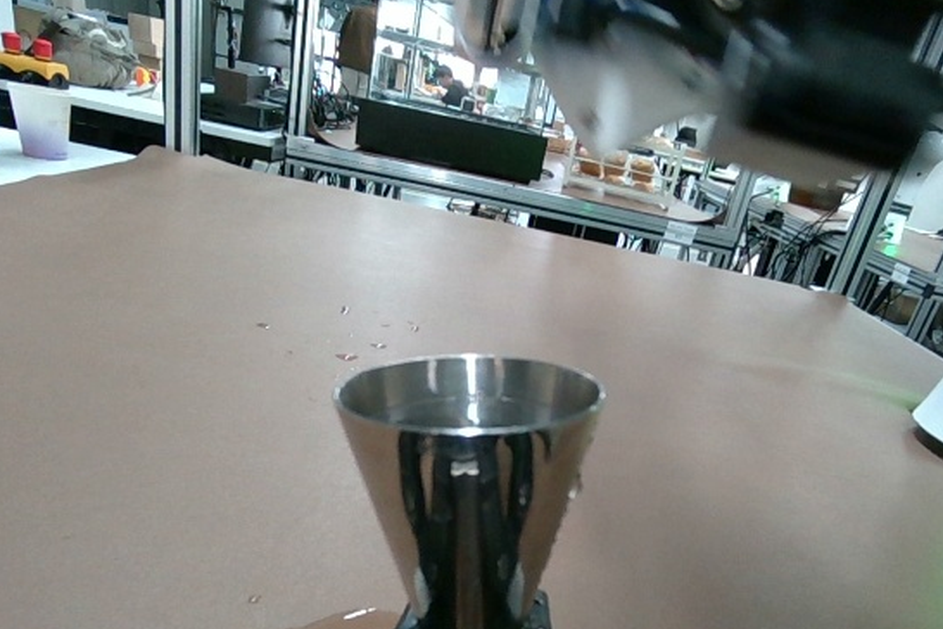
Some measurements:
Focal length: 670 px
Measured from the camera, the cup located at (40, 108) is 91.8 centimetres away.
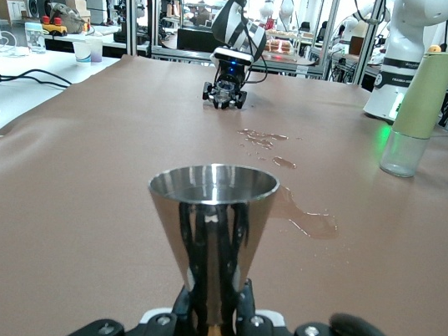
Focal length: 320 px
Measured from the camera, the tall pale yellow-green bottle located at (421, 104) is 59.1 centimetres away.
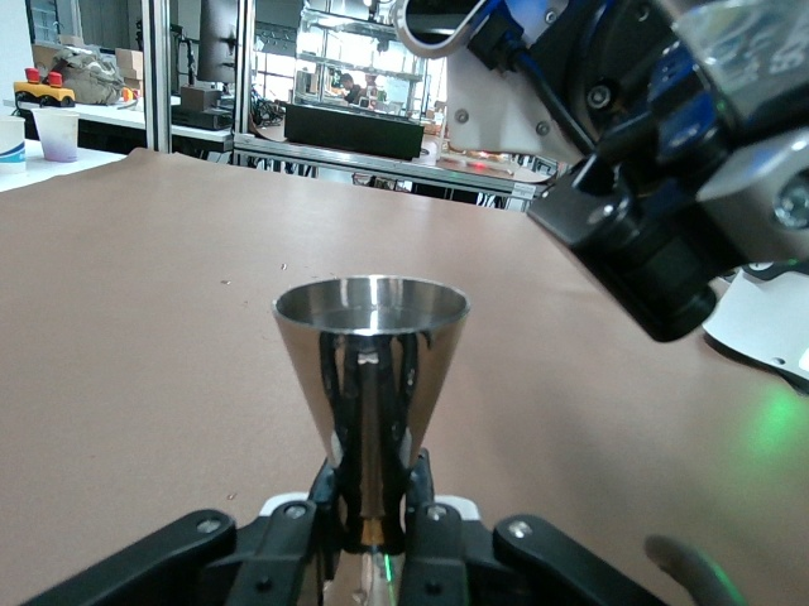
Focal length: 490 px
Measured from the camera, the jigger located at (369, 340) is 9.7 centimetres away.
